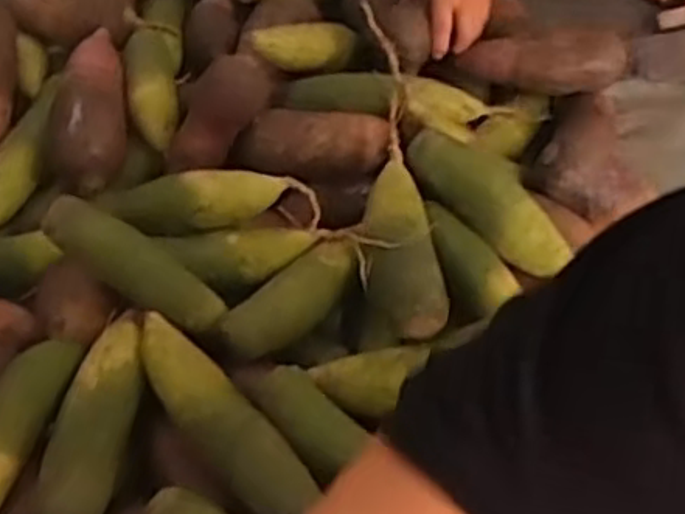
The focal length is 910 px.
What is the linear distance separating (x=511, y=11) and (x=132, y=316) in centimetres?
69.3

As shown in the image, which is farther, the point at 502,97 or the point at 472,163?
the point at 502,97

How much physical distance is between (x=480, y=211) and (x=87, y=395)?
1.325ft

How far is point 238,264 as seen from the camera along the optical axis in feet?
2.703

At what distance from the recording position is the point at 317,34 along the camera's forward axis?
101.3cm

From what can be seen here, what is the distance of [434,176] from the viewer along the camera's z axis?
0.884m

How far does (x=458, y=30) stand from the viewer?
1057mm

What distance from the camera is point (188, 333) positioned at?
30.26 inches

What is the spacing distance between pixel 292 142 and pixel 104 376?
322mm

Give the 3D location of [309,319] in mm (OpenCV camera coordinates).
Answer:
(-28, 53, 783)

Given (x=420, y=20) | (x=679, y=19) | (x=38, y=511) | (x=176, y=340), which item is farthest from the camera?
(x=679, y=19)

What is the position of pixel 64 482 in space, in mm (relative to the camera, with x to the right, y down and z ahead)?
(-205, 166, 660)

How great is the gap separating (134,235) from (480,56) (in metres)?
0.478

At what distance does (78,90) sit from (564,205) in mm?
499

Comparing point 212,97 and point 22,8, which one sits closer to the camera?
point 212,97

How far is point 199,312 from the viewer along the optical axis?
2.555 ft

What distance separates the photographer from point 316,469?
675 mm

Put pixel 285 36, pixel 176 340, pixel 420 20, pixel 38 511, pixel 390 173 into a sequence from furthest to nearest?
1. pixel 420 20
2. pixel 285 36
3. pixel 390 173
4. pixel 176 340
5. pixel 38 511

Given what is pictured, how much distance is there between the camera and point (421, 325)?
75.3 centimetres

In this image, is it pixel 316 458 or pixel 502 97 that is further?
pixel 502 97

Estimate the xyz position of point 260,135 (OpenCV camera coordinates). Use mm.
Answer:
(-83, -121, 914)

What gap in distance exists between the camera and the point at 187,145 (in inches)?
35.16

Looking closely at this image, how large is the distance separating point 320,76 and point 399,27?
0.130 metres
